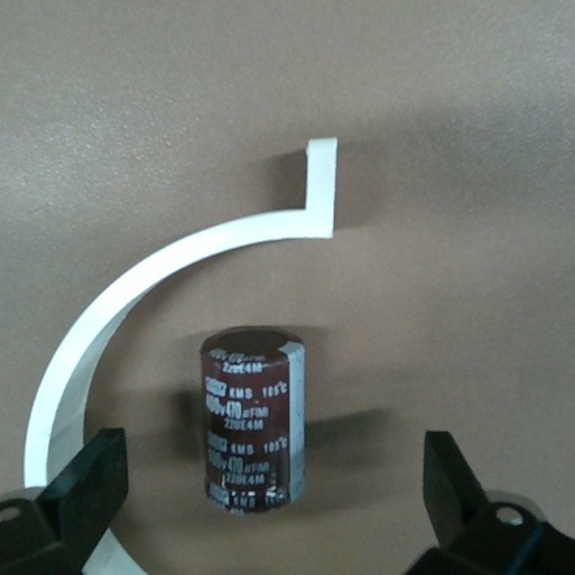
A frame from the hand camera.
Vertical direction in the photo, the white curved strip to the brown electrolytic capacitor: down.
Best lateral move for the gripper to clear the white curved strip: right.
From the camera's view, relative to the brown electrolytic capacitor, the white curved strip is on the left.
